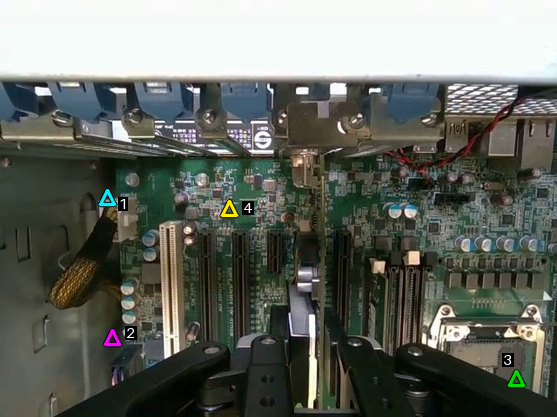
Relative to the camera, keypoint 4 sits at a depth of 21 centimetres.
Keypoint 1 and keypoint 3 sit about 28 centimetres from each other.
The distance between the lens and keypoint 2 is 21 centimetres.
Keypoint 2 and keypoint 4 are 11 centimetres apart.
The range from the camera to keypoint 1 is 21 centimetres.
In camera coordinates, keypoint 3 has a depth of 22 centimetres.
